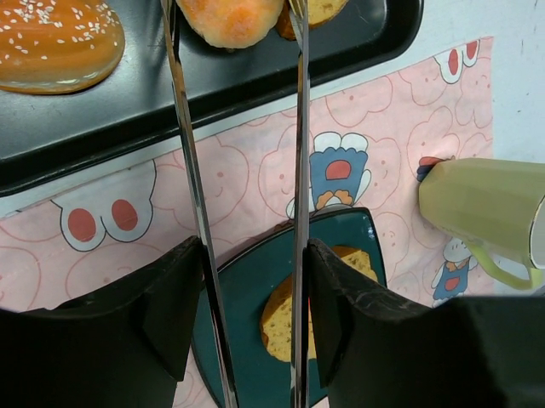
(1) How far would the fingers have to move in a straight line to touch the round roll at (230, 25)? (Unit: cm) Reply in plain English.
Solution: Straight-line range from the fingertips to the round roll at (230, 25): 13 cm.
(2) how far in front of the tool tip is the teal plate at (249, 278), along the approach
(Unit: cm) Use a full sentence.
Solution: The teal plate at (249, 278) lies ahead of the gripper tips, along the gripper axis, by 4 cm.
(3) How far is the pale green cup at (485, 201) from where the picture was taken? (Unit: cm) Use a full sentence.
Solution: From where the picture was taken, the pale green cup at (485, 201) is about 27 cm away.
(4) Tell me the sideways offset of the black tray at (54, 136) relative to the end effector. (Unit: cm) Use a full sentence.
Solution: Compared with the fingertips, the black tray at (54, 136) sits off to the side by 12 cm to the left.
(5) Quick one: depth of the pink placemat at (72, 244)? (Unit: cm) Use a full sentence.
Solution: In this image, the depth of the pink placemat at (72, 244) is roughly 21 cm.
